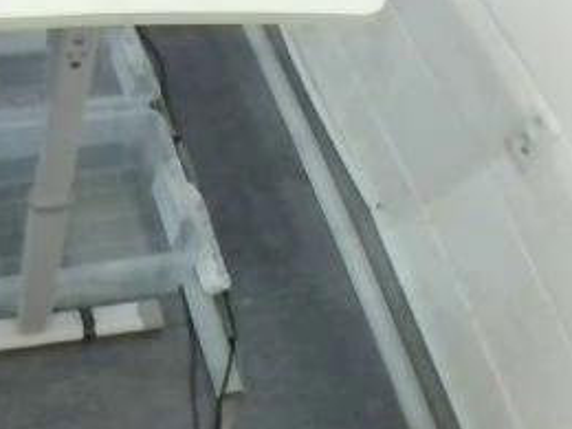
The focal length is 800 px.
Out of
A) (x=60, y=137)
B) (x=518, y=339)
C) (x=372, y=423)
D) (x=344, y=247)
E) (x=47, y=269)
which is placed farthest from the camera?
(x=344, y=247)

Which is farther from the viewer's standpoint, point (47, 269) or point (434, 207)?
point (434, 207)

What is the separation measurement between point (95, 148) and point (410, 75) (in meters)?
0.667

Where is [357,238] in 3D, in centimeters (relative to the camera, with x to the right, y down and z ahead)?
(15.8, 5.2, 175.3)

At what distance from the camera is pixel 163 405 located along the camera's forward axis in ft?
4.659

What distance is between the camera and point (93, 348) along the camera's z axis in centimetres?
144.1

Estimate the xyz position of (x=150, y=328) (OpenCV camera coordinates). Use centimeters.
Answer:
(-25.6, 21.7, 149.7)

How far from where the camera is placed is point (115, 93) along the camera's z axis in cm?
173.9

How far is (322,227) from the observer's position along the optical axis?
1.773 meters

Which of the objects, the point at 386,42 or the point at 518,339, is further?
the point at 386,42

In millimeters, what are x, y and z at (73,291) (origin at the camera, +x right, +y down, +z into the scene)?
(-391, 140, 1435)

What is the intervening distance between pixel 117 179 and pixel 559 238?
0.917 m

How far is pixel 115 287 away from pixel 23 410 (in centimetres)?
29.3

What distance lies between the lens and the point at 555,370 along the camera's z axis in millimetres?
1288

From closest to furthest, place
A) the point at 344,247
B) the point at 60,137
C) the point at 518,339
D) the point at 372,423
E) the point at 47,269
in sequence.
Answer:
the point at 60,137 → the point at 47,269 → the point at 518,339 → the point at 372,423 → the point at 344,247

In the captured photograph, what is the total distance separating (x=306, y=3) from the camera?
78.2 cm

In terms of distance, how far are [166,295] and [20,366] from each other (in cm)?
32.6

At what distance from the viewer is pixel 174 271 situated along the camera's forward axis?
1.528 metres

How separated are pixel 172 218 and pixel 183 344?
0.253m

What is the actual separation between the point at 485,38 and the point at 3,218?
958 millimetres

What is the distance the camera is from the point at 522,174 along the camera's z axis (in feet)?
4.346

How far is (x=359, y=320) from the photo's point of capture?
1658mm
